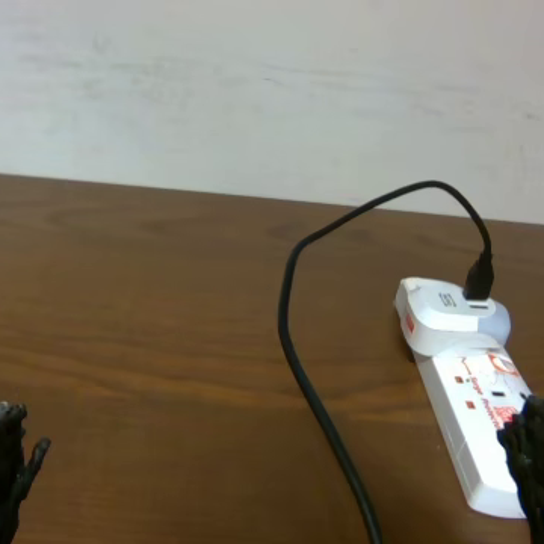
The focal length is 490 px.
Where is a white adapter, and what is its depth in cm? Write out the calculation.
Position in the image: (454, 327)
Edges: (433, 409), (520, 376)
Apparent size = sqrt((520 - 433)^2 + (409 - 376)^2) = 93 px
Physical size: about 6.2 cm
Depth = focal length * physical size / apparent size = 490 * 6.2 / 93 = 32.7 cm
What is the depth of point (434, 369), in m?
0.33
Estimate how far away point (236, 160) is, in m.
0.58
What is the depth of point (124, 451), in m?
0.28
